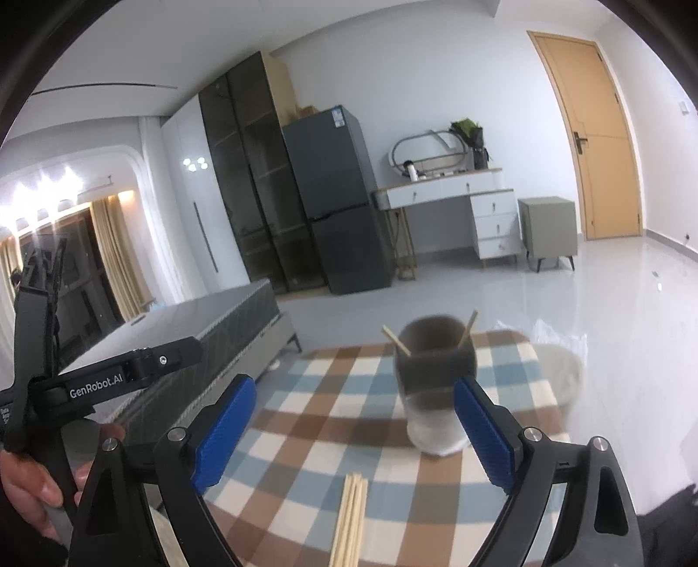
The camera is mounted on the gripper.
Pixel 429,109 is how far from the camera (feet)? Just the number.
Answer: 5.7
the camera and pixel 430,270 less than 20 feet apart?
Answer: Yes
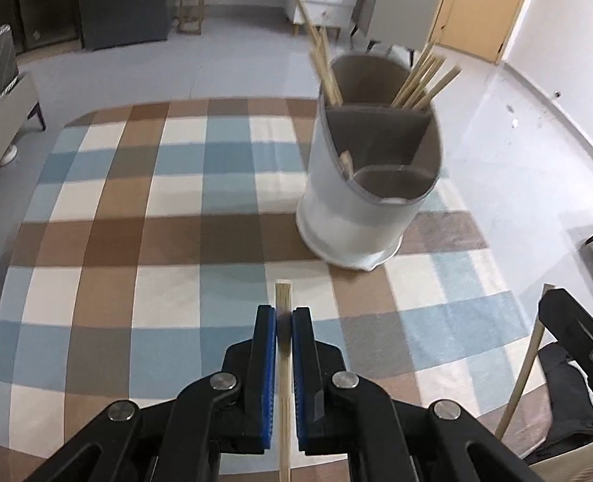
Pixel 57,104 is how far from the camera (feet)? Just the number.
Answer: 3.2
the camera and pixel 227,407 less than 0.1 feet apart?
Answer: No
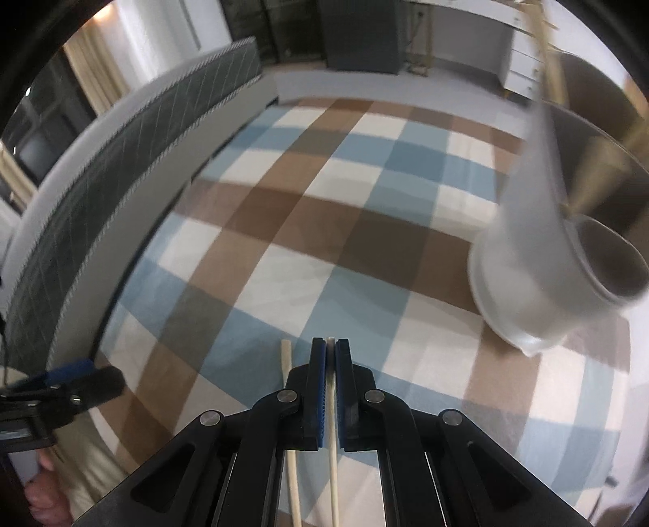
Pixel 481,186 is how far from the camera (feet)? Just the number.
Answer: 0.7
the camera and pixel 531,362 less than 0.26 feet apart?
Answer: No
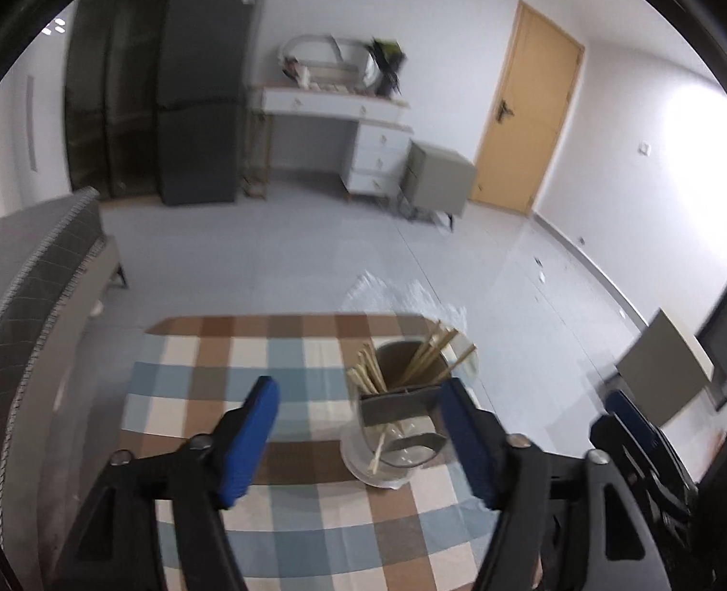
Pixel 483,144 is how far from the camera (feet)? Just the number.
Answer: 7.2
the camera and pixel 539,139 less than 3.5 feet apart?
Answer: No
